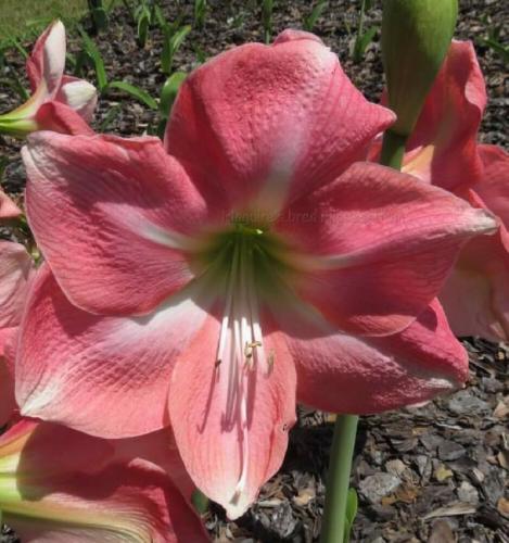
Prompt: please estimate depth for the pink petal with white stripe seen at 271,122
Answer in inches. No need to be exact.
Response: 16 inches

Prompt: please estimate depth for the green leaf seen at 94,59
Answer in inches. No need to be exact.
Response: 57 inches

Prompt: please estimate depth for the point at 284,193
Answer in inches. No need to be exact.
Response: 17 inches

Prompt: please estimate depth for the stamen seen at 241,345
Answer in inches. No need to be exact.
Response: 17 inches

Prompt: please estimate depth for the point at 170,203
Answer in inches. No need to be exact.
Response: 16 inches

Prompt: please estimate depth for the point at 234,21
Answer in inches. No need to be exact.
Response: 79 inches

